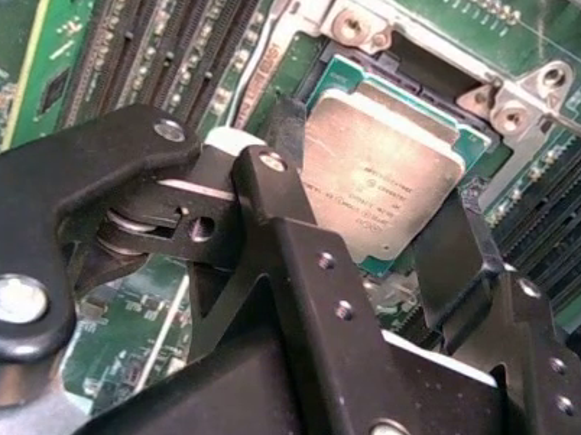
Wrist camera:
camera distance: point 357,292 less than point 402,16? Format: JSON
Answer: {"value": true}
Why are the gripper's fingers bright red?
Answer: The gripper's fingers aren't bright red; they are black.
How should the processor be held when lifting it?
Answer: Hold it gently by its edges and avoid touching the contacts underneath.
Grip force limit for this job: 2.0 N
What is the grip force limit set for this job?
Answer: The grip force limit is 2.0 N.
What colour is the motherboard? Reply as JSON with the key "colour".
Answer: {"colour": "green"}
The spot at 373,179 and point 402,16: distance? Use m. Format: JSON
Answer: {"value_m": 0.040}
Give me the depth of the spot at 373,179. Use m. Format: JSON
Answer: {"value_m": 0.143}
